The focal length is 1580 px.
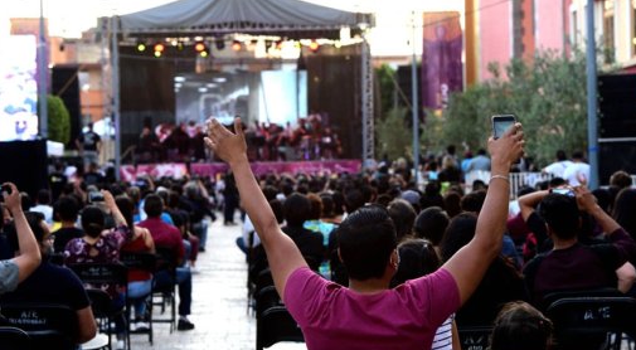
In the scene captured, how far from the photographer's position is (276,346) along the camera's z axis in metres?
10.5

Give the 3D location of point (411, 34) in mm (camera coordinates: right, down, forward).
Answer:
(2917, -4395, 49561)

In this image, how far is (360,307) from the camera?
5.57 meters

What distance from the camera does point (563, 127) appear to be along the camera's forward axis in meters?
35.2

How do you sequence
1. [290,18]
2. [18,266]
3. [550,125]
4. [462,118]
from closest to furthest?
[18,266], [550,125], [290,18], [462,118]

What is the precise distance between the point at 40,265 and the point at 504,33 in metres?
58.8

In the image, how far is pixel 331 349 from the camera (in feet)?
18.4

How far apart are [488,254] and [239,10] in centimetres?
3717

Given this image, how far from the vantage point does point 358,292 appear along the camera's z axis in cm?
565

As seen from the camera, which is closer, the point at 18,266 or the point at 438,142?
the point at 18,266

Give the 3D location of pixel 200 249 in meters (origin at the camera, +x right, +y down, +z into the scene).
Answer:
(-2.43, 1.56, 32.90)

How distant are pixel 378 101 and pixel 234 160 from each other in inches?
1943

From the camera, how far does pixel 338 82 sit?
50359mm

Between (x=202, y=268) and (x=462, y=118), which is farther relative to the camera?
(x=462, y=118)

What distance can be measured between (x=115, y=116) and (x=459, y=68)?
1832 centimetres

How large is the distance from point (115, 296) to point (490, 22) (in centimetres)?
5862

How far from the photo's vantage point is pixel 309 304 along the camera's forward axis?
5.66m

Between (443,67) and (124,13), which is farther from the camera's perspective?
(443,67)

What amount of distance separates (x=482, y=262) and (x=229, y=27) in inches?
1479

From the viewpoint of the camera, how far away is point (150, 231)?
1716 cm

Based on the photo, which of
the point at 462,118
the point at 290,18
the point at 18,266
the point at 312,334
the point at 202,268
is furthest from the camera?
the point at 462,118

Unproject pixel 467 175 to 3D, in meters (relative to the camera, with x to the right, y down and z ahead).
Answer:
(3.26, 0.01, 34.43)

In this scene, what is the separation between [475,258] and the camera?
5625 mm
